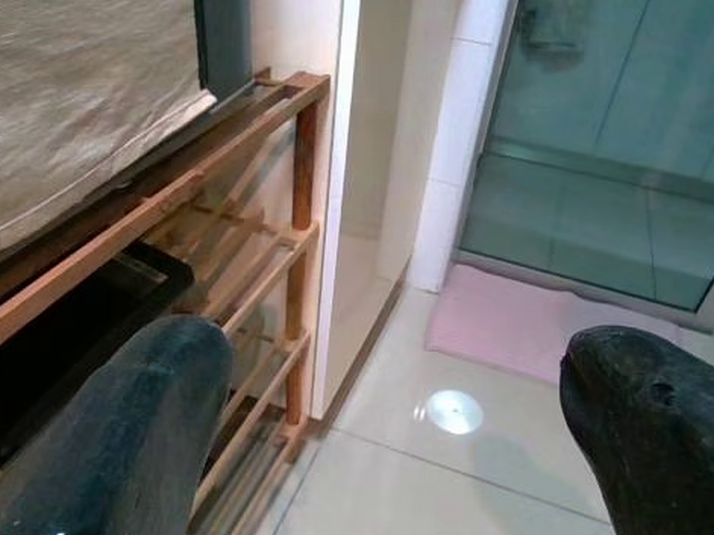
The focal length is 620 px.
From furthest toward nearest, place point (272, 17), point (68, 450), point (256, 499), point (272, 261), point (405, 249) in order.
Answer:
point (405, 249), point (256, 499), point (272, 261), point (272, 17), point (68, 450)

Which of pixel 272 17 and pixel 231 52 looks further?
pixel 272 17

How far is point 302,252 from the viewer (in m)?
0.743

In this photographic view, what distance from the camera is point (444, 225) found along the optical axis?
4.112ft

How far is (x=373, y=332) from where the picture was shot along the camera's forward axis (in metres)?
1.217

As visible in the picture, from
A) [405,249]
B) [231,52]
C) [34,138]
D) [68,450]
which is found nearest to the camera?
[68,450]

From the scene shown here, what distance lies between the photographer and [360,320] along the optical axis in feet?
3.248

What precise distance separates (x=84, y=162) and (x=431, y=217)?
94.5 centimetres

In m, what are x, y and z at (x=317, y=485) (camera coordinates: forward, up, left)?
(0.935, -0.340, 0.063)

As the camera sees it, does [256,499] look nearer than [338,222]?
No

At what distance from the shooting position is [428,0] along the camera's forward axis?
845 millimetres

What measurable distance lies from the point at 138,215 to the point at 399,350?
0.847 meters

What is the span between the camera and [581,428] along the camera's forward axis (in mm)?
95

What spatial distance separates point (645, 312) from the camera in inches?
53.90

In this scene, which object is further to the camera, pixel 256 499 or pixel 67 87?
pixel 256 499

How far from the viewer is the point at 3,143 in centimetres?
29.7

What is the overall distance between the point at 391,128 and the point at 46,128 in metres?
0.591

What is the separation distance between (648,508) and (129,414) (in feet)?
0.211

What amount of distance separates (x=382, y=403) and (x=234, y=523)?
1.109 ft

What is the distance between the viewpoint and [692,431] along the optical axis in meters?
0.068

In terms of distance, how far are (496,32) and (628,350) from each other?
1073 mm

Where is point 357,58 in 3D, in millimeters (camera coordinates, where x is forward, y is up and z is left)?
(645, 217, 1)

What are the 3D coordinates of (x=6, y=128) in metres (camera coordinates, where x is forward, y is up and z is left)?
(0.297, 0.068, 0.172)
